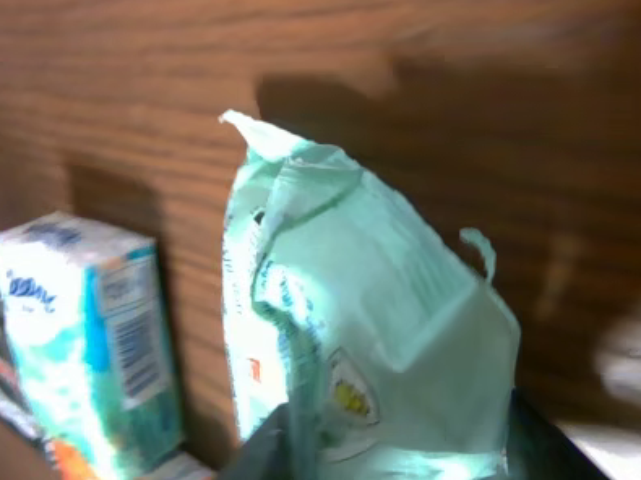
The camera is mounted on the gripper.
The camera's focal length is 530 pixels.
Could you check if the spot at pixel <262, 234> is closer to the camera than 21 cm? Reply YES or NO. -> YES
depth check: the spot at pixel <15, 49> vs the spot at pixel <593, 125>, which is farther
Answer in a sentence. -> Comparing how far the spot at pixel <15, 49> and the spot at pixel <593, 125> are from the camera, the farther is the spot at pixel <15, 49>.
Check: the spot at pixel <44, 143> nearer than 9.1 cm to camera? Reply YES or NO. -> NO
Length of the straight line joining the spot at pixel <593, 125> and the spot at pixel <44, 143>? Answer in a sentence. -> The distance of the spot at pixel <593, 125> from the spot at pixel <44, 143> is about 18.0 cm.
Please estimate how far the spot at pixel <226, 112> lies from the spot at pixel <262, 234>. Answer in a sentence. -> In the real scene, the spot at pixel <226, 112> and the spot at pixel <262, 234> are separated by 5.1 cm, point to point.
From the viewpoint of this shot, is the spot at pixel <482, 398> under 13 cm away? Reply YES or NO. -> YES
Which is nearer to us in this shot, the spot at pixel <49, 315> or the spot at pixel <226, 112>? Answer in a sentence. -> Of the spot at pixel <49, 315> and the spot at pixel <226, 112>, nearest the camera position is the spot at pixel <226, 112>.
